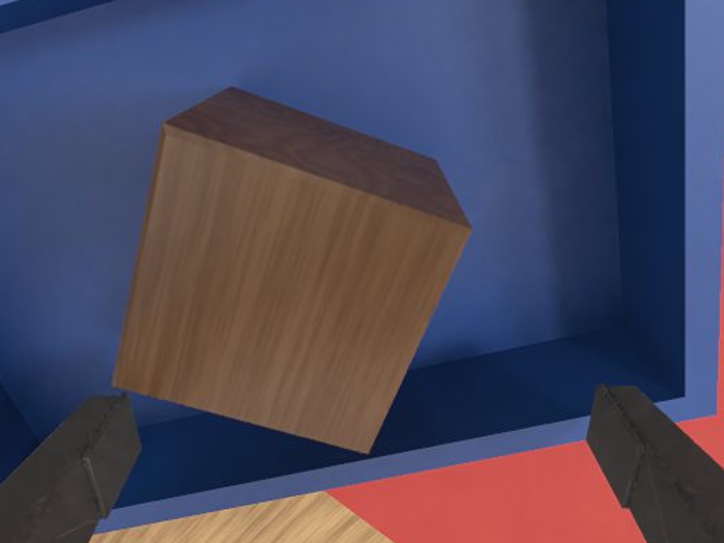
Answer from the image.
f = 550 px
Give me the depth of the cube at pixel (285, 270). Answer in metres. Its depth is about 0.097 m.
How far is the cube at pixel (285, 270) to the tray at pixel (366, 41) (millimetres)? roughly 66 mm
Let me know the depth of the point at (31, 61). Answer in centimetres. That's 13.2 cm.
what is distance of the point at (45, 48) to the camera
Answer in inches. About 5.2 in from the camera.
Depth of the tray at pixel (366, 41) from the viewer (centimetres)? The camera is 13.1 cm from the tray at pixel (366, 41).
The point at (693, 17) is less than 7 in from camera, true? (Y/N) Y
